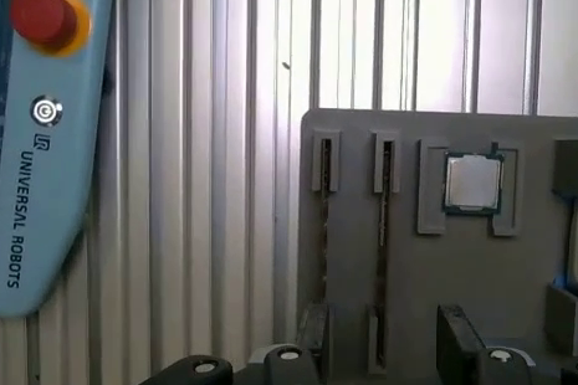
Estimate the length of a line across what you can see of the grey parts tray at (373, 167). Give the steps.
True size ≈ 17.0 cm
Edge pixels: (299, 244), (565, 252)
Size in the image = √((565 − 299)² + (252 − 244)²) = 266 px
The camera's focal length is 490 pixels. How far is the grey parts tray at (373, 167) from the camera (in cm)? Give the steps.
Distance from the camera = focal length × true size / size in the image = 490 × 17.0 / 266 = 31.3 cm
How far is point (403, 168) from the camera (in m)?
0.303
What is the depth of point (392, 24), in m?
0.308
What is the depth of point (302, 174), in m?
0.307
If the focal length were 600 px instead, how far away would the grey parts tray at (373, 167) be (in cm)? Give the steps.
Distance from the camera = focal length × true size / size in the image = 600 × 17.0 / 266 = 38.3 cm
